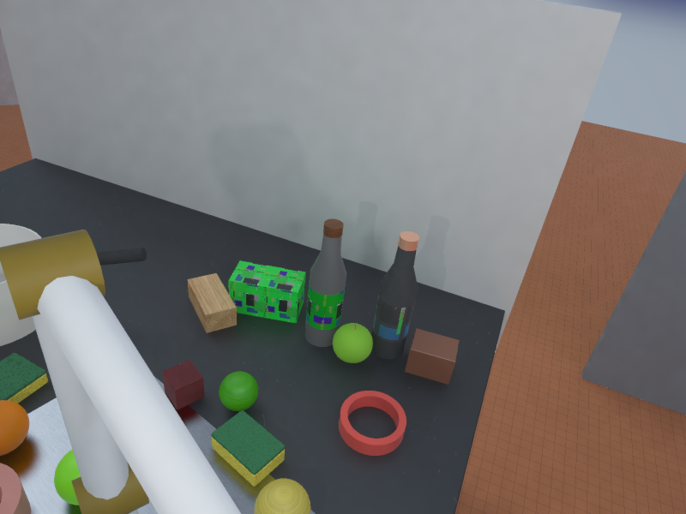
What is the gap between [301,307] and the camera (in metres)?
0.970

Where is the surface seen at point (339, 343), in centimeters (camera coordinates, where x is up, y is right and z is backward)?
(-14.2, -0.5, -83.9)

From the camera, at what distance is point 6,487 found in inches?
23.05

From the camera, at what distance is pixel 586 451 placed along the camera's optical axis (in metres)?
1.515

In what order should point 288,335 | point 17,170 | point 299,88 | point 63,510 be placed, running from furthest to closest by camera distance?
point 17,170, point 299,88, point 288,335, point 63,510

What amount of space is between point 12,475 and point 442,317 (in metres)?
0.714

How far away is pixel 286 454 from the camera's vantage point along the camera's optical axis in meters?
0.713

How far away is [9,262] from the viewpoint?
0.339m

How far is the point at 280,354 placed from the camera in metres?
0.869

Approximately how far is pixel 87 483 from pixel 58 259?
23.7 centimetres

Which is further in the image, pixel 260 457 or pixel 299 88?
pixel 299 88

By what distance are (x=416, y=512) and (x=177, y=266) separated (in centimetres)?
64.9

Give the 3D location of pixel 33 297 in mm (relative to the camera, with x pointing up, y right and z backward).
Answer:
(-27, -207, -345)

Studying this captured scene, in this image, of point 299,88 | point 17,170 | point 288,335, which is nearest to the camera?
point 288,335

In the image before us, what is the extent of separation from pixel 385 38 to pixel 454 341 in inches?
20.60

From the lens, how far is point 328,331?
34.47 inches

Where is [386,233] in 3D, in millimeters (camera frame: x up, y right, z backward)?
(48, 89, -1056)

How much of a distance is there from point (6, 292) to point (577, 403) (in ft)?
5.263

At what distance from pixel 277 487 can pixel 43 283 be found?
380mm

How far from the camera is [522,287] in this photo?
7.161 ft

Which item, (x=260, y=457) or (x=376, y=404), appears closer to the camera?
(x=260, y=457)

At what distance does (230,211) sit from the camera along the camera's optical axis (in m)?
1.192

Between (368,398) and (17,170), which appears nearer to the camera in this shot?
(368,398)
